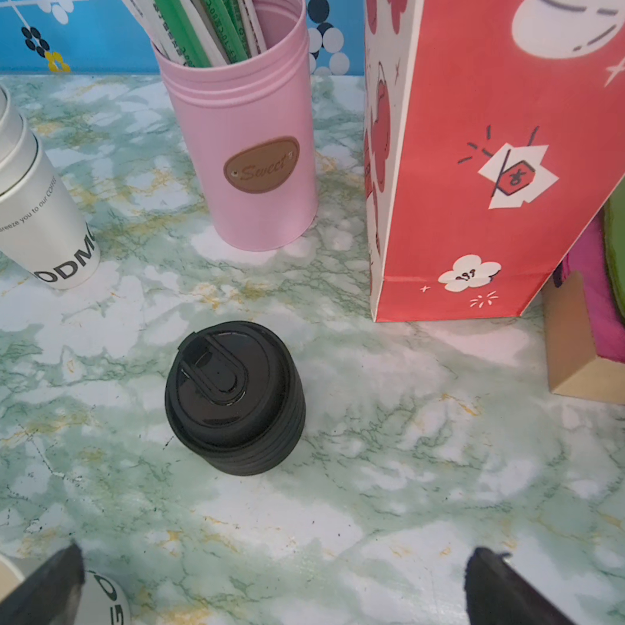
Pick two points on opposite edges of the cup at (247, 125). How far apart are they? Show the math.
Actual size ~ 9.4 cm
Endpoints: (182, 132), (313, 120)
Size in the image = sqrt((313 - 182)**2 + (132 - 120)**2) = 132 px
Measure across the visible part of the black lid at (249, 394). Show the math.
Actual size ~ 8.6 cm
Endpoints: (170, 422), (298, 378)
Size in the image = sqrt((298 - 170)**2 + (422 - 378)**2) = 135 px
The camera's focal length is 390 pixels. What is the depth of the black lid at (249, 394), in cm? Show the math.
Distance from the camera = focal length * actual size / size in the image = 390 * 8.6 / 135 = 24.8 cm
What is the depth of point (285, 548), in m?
0.26
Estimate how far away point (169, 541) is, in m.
0.27
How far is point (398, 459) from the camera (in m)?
0.27
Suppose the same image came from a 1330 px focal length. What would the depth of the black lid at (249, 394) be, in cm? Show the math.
Distance from the camera = focal length * actual size / size in the image = 1330 * 8.6 / 135 = 84.7 cm
